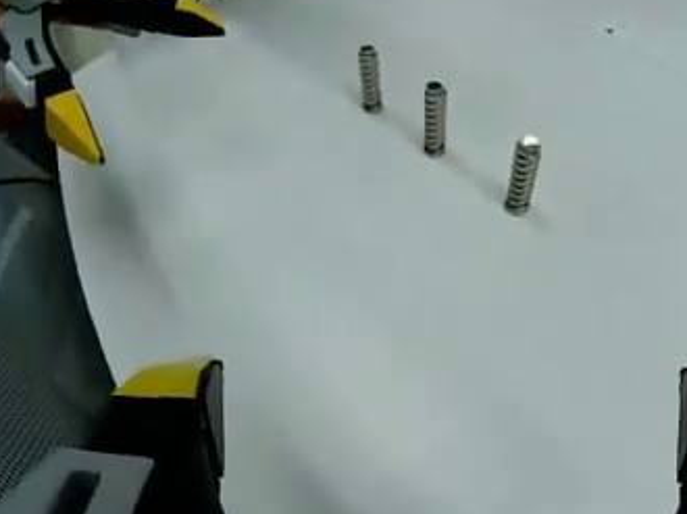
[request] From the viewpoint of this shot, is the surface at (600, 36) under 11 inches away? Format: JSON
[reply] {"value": false}
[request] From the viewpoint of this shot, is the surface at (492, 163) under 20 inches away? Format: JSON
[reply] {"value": true}
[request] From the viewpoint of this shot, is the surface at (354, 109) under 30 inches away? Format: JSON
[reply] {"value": true}
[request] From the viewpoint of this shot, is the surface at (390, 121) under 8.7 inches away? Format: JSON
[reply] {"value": false}
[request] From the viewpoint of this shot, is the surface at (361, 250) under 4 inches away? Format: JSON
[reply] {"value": false}
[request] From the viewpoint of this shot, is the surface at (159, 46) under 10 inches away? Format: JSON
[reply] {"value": false}
